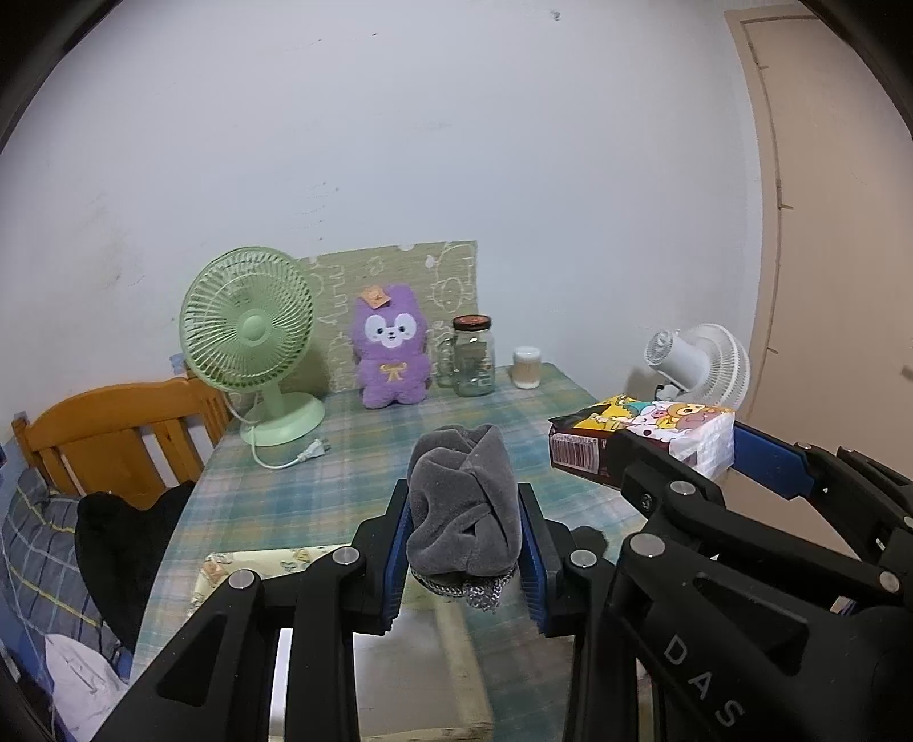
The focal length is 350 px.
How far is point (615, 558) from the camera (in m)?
0.313
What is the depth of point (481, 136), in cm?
55.6
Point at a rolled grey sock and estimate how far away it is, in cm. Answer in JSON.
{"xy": [463, 508], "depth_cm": 8.8}
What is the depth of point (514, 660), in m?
0.230
